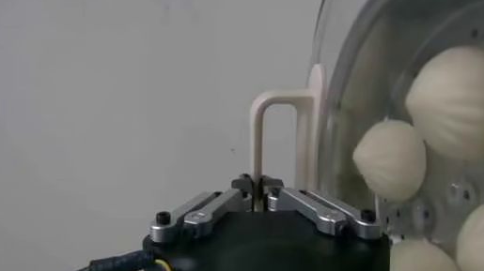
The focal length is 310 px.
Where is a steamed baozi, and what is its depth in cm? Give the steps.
Location: (390, 159)
Endpoints: (373, 125), (413, 194)
Span in pixels = √((413 − 373)² + (194 − 125)²) = 80 px
Physical span ≈ 7.2 cm
Distance = focal length × physical span / span in pixels = 310 × 7.2 / 80 = 27.9 cm
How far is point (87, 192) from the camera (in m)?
0.561
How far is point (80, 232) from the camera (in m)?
0.573
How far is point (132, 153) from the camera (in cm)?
54.9
